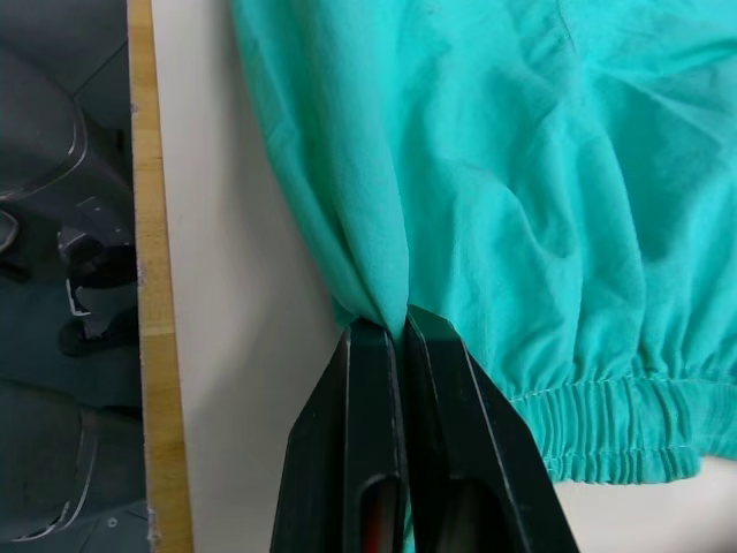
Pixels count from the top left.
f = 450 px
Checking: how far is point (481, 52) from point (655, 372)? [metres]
~0.109 metres

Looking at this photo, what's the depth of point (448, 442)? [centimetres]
~6.0 centimetres

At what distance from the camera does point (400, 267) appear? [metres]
~0.087 metres

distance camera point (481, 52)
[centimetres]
~14.6 centimetres

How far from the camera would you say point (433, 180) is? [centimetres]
~11.6 centimetres

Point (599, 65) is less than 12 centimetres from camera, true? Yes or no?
No

